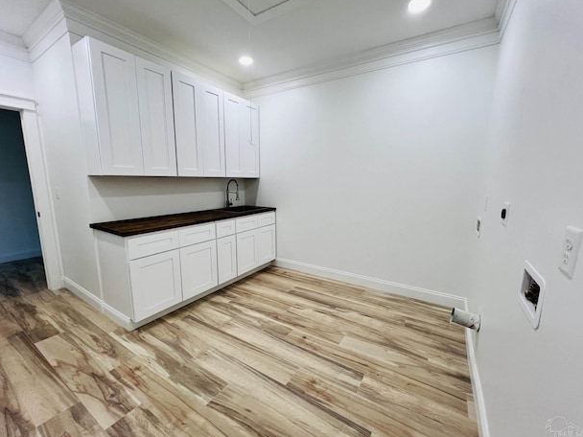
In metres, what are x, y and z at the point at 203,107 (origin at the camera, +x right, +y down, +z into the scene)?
(-1.02, -1.29, 2.81)

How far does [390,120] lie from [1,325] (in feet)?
14.0

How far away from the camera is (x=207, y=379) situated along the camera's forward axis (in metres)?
1.63

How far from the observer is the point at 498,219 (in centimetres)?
145

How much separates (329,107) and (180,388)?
3.12m

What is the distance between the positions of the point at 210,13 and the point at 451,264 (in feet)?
11.0

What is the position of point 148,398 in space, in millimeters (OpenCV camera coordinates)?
(-886, 1114, 1481)

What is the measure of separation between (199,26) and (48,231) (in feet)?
9.30

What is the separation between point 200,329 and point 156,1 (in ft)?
9.29

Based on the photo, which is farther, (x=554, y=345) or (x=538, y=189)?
(x=538, y=189)

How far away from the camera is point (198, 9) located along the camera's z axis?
2.09m

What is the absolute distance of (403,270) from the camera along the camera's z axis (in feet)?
9.04

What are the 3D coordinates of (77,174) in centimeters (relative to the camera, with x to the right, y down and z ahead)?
(-205, -42, 230)

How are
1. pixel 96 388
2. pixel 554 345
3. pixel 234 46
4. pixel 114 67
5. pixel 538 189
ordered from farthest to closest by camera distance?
pixel 234 46 > pixel 114 67 > pixel 96 388 > pixel 538 189 > pixel 554 345

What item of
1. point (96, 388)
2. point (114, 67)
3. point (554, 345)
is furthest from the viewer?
point (114, 67)

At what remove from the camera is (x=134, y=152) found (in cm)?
227

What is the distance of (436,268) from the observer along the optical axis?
2.57 meters

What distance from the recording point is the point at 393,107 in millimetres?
2621

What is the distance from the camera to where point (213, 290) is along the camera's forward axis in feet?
9.43

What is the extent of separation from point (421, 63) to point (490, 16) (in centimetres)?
57

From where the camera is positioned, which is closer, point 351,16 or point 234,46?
point 351,16

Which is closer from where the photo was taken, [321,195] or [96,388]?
[96,388]

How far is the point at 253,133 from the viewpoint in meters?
3.54
